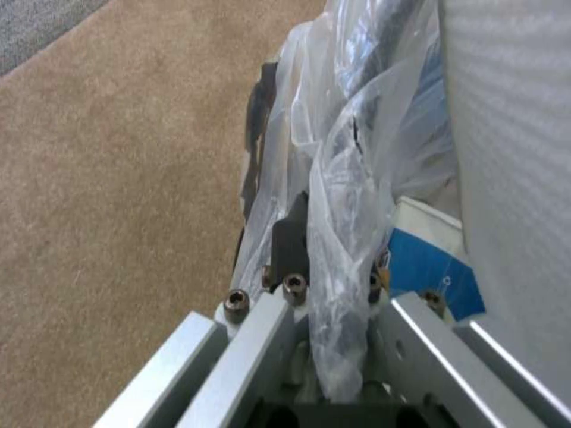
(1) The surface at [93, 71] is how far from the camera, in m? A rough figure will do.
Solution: About 0.46 metres
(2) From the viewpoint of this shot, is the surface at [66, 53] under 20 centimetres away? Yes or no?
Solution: No
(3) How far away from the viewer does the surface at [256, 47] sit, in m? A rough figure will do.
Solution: About 0.61 metres
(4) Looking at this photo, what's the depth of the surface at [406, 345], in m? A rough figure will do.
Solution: About 0.08 metres
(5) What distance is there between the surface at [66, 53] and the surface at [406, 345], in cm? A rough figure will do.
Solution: About 59 centimetres
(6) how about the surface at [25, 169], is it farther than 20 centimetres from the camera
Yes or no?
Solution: Yes
